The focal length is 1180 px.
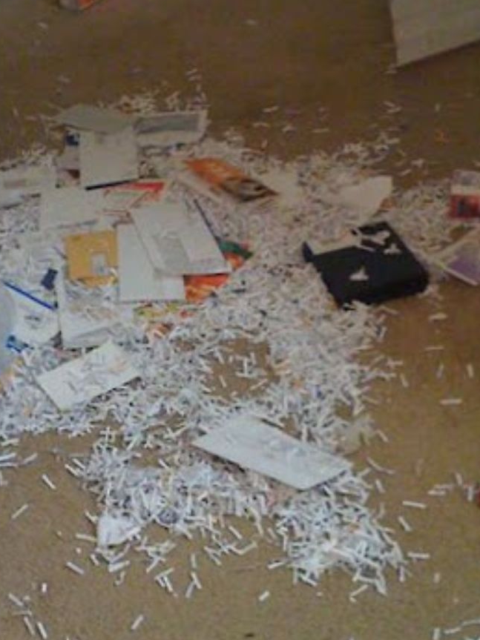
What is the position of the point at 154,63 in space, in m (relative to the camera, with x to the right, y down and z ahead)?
(-0.19, -0.56, 2.60)

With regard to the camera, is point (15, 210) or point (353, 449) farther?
point (15, 210)

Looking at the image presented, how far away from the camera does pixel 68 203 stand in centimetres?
214

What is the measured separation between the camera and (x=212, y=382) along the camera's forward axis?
174 centimetres

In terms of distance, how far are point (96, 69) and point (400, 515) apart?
144 cm

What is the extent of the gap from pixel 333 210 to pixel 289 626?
880 mm

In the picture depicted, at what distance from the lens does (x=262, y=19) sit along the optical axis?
2.72 m

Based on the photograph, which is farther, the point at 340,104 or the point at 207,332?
the point at 340,104

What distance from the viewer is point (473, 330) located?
1805 millimetres

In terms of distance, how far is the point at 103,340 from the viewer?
182cm

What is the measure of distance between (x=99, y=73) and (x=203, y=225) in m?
0.70

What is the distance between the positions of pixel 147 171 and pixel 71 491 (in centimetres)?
82

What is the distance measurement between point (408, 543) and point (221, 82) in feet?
4.28

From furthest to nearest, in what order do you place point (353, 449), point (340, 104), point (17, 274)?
point (340, 104) > point (17, 274) > point (353, 449)

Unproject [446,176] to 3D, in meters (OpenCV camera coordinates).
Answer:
(0.37, -0.26, 2.14)

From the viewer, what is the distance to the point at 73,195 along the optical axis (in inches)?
85.3

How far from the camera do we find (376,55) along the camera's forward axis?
2529 millimetres

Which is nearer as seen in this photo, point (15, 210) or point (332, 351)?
point (332, 351)

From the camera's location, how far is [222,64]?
2556 mm

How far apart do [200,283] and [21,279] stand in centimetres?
30

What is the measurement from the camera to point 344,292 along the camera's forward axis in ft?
6.11

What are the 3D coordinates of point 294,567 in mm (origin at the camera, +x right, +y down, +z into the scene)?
(67, 307, 1452)

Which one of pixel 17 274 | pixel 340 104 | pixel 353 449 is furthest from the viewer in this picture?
pixel 340 104
